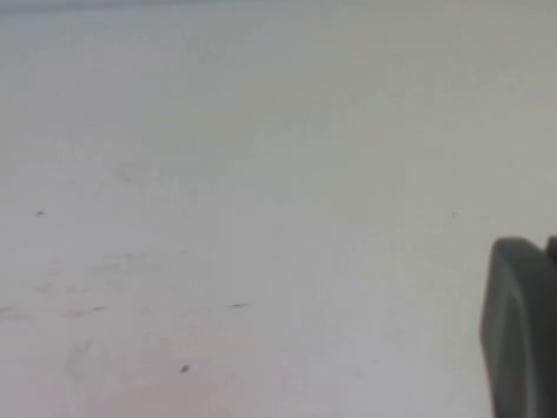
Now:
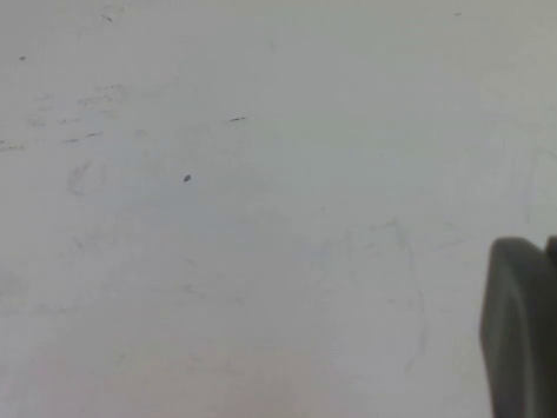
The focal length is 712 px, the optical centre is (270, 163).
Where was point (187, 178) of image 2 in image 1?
[185, 368]
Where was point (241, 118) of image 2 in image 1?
[243, 305]
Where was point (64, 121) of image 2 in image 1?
[68, 291]
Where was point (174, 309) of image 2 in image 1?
out of view
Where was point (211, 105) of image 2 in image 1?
[214, 287]
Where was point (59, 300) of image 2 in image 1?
out of view
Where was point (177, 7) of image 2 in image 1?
[186, 176]
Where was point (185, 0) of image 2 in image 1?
[194, 169]
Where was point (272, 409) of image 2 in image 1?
out of view
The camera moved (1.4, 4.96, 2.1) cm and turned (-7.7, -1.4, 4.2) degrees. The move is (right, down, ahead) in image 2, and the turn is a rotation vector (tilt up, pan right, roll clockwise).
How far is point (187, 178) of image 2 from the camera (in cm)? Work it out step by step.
Same point in image 1: (185, 368)
Lens distortion: small
With the camera's turn undone = (185, 368) rotated by (7.7, 1.4, -4.2) degrees = (216, 272)
Shift in y = 272 - 178 = 94 px
Pixels from centre = 272 - 163 = 109 px
Depth = (focal length · move down - pixels from centre · move ahead) / shift = (712 · 4.96 - 109 · 2.1) / 94 = (3531.52 - 228.9) / 94 = 3302.62 / 94 = 35.1 cm
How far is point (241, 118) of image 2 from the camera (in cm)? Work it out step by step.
Same point in image 1: (243, 305)
Lens distortion: small
With the camera's turn undone = (243, 305) rotated by (7.7, 1.4, -4.2) degrees = (268, 208)
Shift in y = 208 - 118 = 90 px
Pixels from centre = 208 - 163 = 45 px
Depth = (focal length · move down - pixels from centre · move ahead) / shift = (712 · 4.96 - 45 · 2.1) / 90 = (3531.52 - 94.5) / 90 = 3437.02 / 90 = 38.2 cm
